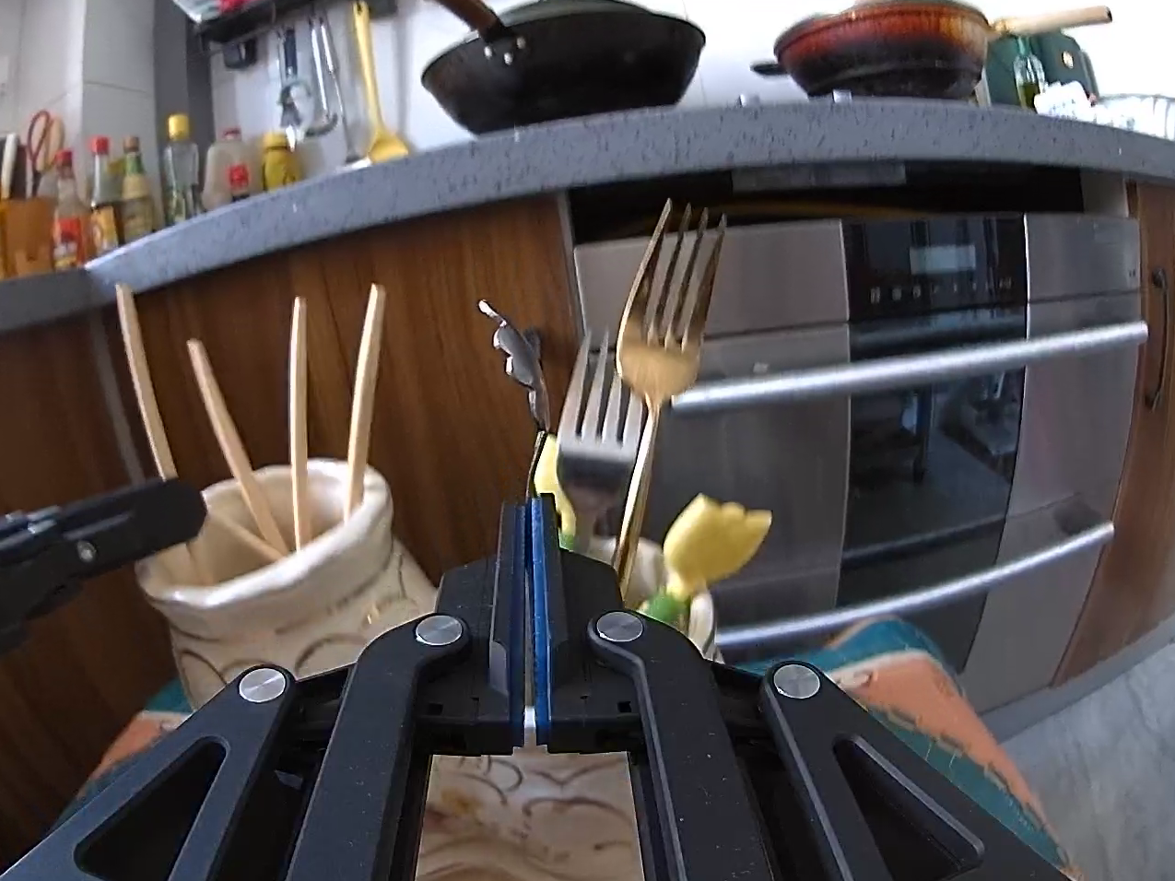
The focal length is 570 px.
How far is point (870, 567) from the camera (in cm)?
42.5
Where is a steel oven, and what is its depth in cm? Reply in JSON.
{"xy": [905, 436], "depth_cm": 39.0}
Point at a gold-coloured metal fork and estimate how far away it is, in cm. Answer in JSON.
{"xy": [659, 345], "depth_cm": 17.3}
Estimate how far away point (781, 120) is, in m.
0.32
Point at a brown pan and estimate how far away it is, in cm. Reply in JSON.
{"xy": [889, 45], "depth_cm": 47.1}
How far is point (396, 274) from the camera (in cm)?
40.7
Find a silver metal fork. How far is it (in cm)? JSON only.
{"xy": [603, 415], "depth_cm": 17.0}
